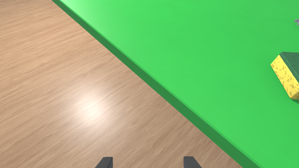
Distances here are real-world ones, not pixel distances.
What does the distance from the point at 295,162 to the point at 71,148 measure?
110.3 cm

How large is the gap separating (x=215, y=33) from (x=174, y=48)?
10.7 centimetres

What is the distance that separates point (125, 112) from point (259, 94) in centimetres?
102.0

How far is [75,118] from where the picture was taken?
44.90 inches

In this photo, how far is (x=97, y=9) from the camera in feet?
1.252

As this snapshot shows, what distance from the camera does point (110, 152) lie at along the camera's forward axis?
100.3cm

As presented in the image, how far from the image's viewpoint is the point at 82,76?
4.546 feet

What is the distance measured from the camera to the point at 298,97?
0.229 metres

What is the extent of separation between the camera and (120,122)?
1127mm

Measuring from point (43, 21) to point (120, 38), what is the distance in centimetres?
208.8

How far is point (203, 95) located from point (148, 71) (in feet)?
0.304

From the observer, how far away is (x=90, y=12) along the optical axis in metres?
0.375

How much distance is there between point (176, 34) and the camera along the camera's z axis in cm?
33.0

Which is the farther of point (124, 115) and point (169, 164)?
point (124, 115)

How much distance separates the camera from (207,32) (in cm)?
33.7

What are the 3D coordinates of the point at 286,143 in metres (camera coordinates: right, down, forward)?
(0.167, 0.072, 0.193)

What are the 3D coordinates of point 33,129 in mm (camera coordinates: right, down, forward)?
(-774, 307, 1079)

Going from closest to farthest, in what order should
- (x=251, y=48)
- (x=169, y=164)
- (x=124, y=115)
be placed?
(x=251, y=48) → (x=169, y=164) → (x=124, y=115)

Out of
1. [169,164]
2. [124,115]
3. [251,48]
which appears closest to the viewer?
[251,48]

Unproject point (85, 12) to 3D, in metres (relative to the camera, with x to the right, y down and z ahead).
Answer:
(-0.148, -0.165, 0.373)

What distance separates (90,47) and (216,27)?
1.502 meters
